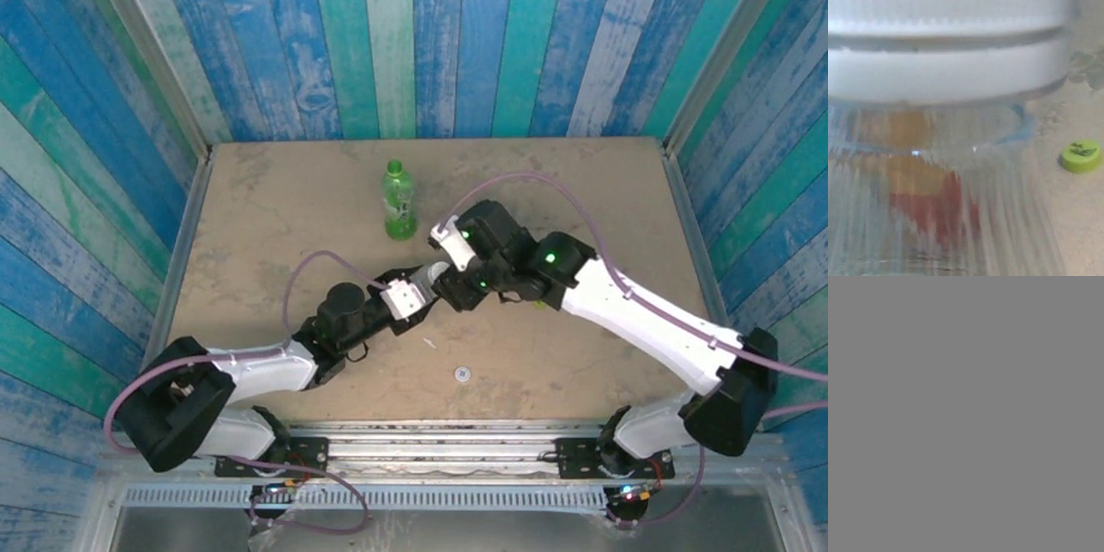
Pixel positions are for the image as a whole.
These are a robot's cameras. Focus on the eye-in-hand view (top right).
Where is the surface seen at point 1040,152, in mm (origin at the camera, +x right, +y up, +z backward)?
(65, -13, -366)

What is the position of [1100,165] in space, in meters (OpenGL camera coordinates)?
(0.105, -0.022, -0.330)

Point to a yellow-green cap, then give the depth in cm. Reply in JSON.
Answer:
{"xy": [1083, 155], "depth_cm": 33.0}

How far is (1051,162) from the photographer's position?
351 millimetres

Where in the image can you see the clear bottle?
(906,274)

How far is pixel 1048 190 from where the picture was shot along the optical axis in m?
0.324

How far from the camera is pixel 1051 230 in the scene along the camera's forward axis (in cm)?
29.1

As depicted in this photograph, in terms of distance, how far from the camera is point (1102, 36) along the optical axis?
49.6cm

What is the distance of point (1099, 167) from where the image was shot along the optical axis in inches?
12.92

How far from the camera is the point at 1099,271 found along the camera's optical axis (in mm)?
255

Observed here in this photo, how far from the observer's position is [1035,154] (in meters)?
0.365

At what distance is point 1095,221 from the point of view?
0.287 m
